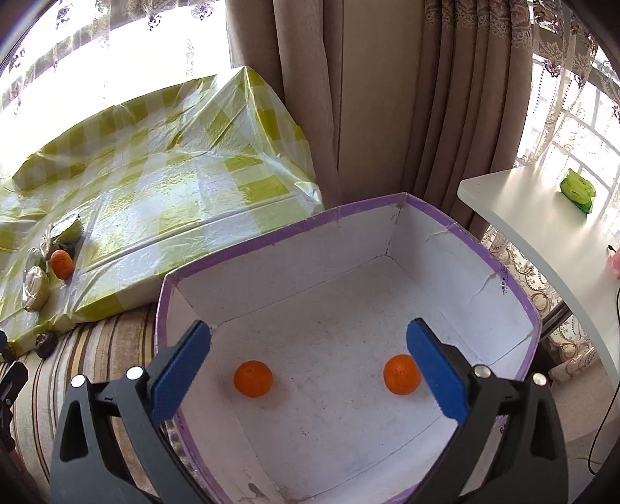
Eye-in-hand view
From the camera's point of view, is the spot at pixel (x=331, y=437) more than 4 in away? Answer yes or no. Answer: Yes.
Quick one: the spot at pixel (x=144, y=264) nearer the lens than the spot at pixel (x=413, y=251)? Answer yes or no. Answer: Yes.
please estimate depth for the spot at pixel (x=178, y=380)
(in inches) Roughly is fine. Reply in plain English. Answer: 3 in, roughly.
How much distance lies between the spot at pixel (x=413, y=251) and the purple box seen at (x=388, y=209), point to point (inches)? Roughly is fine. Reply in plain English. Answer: approx 3 in
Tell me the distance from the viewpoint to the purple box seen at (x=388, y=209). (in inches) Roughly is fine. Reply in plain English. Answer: Around 11 in.
